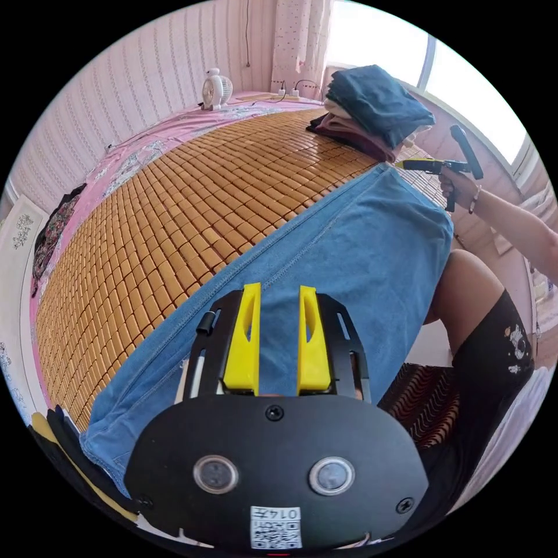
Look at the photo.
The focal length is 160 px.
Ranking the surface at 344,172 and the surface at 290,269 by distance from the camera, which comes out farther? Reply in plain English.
The surface at 344,172, I'd say.
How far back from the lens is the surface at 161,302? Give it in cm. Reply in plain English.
22.0cm, roughly.
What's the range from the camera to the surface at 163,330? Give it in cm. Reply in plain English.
About 19.5cm from the camera.
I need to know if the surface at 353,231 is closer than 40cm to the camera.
yes
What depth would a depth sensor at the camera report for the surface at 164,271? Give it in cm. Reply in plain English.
24.2cm or so.
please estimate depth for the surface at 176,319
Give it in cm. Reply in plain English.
The camera is 20.2cm from the surface at 176,319.
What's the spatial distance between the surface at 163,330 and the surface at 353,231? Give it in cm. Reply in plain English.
Looks like 34.5cm.
